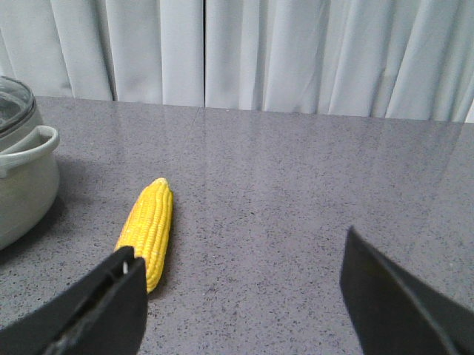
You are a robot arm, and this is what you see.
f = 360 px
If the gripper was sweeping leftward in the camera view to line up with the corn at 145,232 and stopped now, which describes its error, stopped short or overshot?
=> stopped short
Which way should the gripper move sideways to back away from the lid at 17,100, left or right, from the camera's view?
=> right
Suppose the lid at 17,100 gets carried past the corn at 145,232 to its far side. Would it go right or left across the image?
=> right
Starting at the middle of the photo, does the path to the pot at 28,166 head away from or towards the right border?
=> away from
